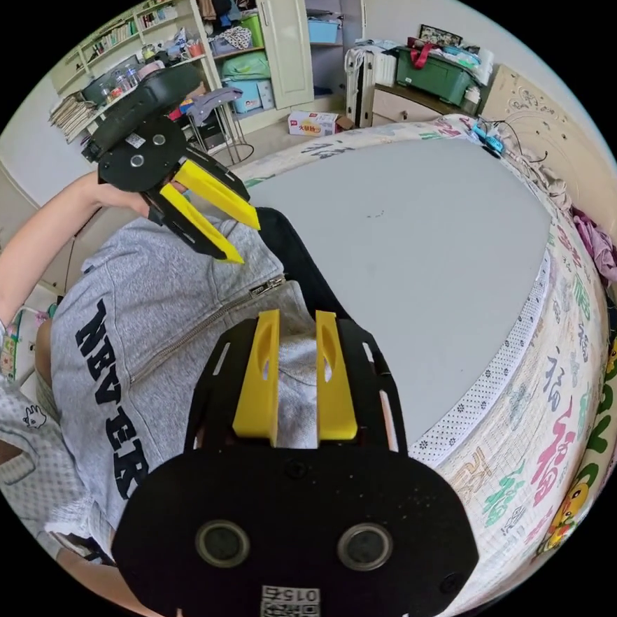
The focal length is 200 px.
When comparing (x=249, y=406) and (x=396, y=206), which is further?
(x=396, y=206)

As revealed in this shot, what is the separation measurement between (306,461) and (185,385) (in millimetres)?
225

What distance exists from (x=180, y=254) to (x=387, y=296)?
12.21 inches

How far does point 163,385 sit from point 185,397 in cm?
3.7

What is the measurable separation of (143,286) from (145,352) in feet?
0.375

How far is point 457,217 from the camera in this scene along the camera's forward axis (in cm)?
29.9

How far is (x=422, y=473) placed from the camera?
3.9 cm

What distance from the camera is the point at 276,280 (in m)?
0.241

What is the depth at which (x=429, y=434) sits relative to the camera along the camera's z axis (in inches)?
7.19

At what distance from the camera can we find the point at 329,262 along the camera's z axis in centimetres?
26.5

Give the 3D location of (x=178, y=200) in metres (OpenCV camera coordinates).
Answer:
(-0.113, -0.097, 0.136)

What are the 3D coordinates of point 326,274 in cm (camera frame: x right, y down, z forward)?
(2.4, -4.5, 25.8)

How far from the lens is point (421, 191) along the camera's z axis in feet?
1.067

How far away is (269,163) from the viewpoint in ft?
1.342

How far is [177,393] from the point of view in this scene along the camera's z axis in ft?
0.654

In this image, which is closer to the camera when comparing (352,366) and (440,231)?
(352,366)

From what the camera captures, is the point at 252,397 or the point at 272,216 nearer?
the point at 252,397

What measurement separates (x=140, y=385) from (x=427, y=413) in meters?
0.376

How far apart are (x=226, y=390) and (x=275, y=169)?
1.558 ft

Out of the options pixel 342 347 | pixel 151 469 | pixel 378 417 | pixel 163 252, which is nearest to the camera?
pixel 378 417

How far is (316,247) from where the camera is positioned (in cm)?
27.4

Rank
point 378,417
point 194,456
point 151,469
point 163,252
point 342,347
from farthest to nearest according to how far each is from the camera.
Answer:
point 163,252 → point 151,469 → point 342,347 → point 378,417 → point 194,456

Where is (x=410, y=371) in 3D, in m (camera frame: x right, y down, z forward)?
(0.123, 0.073, 0.210)
